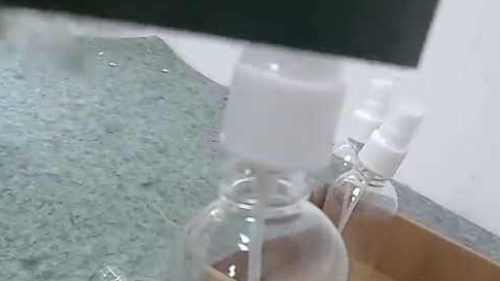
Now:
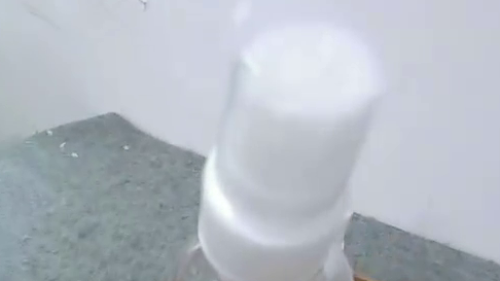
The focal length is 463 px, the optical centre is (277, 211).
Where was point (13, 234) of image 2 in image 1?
[39, 114]
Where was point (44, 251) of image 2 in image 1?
[68, 135]
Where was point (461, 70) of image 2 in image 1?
out of view
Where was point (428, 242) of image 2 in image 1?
[459, 217]
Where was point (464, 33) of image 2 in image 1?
out of view
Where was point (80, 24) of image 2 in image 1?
out of view
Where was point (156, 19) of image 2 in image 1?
out of view
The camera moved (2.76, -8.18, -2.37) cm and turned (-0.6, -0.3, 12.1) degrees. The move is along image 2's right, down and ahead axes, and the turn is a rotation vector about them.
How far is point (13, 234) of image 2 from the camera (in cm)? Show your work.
Match in image 1: (39, 114)
Lens distortion: small
Without the rotation = (39, 114) rotated by (0.6, 0.3, -12.1) degrees = (26, 161)
Shift in y = 161 - 234 = -73 px
Pixels from centre = 161 - 211 = -50 px
Depth = (focal length × move down - pixels from centre × move ahead) / shift = (463 × (-8.18) - (-50) × (-2.37)) / (-73) = (-3787.34 - 118.5) / (-73) = -3905.84 / (-73) = 53.5 cm
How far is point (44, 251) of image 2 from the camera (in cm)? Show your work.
Match in image 1: (68, 135)
Lens distortion: small
Without the rotation = (68, 135) rotated by (0.6, 0.3, -12.1) degrees = (59, 175)
Shift in y = 175 - 251 = -76 px
Pixels from centre = 175 - 211 = -36 px
Depth = (focal length × move down - pixels from centre × move ahead) / shift = (463 × (-8.18) - (-36) × (-2.37)) / (-76) = (-3787.34 - 85.32) / (-76) = -3872.66 / (-76) = 51.0 cm
